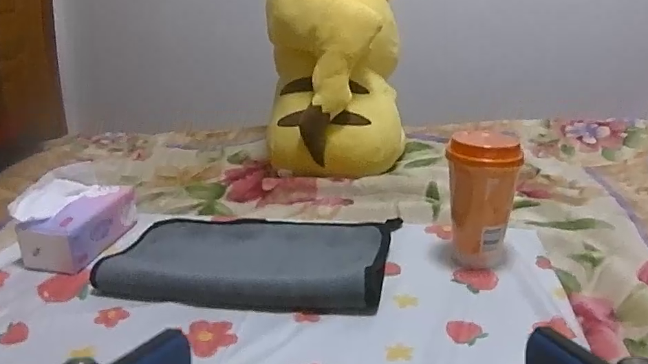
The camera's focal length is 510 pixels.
Supposing the image were spun a quarter turn twice, would the yellow plush toy lie to the left or right of the orange cup?
a. right
b. left
a.
Scanning the photo from top to bottom, do you reach the orange cup after the yellow plush toy?
a. no
b. yes
b.
If the orange cup is struck on the side facing away from the yellow plush toy, which way does it get knocked from the camera's view, left or right?
a. left
b. right
a.
Suppose a depth sensor read the orange cup as exactly as far away as the yellow plush toy, and the reading for the yellow plush toy was accurate. Was the reading for the orange cup too high or too low?
a. too low
b. too high
b.
If a background remover erased everything farther away than the nearer of the orange cup and the yellow plush toy, would the orange cup survive?
a. no
b. yes
b.
